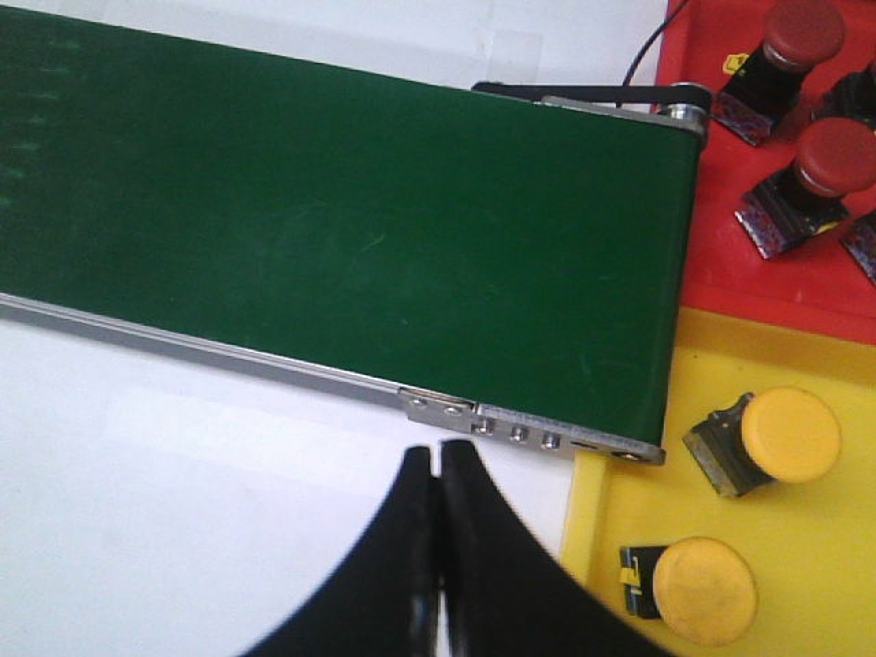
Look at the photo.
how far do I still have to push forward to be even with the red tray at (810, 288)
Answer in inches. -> Still 9.8 in.
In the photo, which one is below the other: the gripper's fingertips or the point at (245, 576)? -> The point at (245, 576) appears below the gripper's fingertips in the photo.
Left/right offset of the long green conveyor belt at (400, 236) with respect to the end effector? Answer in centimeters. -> About 2.0 cm to the left.
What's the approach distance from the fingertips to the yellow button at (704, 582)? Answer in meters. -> Still 0.105 m.
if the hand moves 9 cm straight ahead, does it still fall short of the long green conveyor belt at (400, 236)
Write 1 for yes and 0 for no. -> 1
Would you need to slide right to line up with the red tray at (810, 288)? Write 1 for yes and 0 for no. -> 1
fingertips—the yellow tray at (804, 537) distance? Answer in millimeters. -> It measures 283 mm.
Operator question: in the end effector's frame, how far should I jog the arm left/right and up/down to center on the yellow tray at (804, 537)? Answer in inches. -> In the end effector's frame, pointing the fingers straight at the yellow tray at (804, 537) calls for a shift of 6.8 in to the right and 5.7 in down.
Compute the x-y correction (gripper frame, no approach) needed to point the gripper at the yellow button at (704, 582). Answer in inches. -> It's 3.8 in to the right and 4.4 in down in the gripper's frame.
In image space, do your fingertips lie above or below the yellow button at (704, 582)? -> In the picture, the fingertips are above the yellow button at (704, 582).
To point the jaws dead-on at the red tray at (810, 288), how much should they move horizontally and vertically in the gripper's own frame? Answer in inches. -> The alignment correction needed for the red tray at (810, 288) in the end effector's frame is 7.7 in to the right and 1.7 in down.
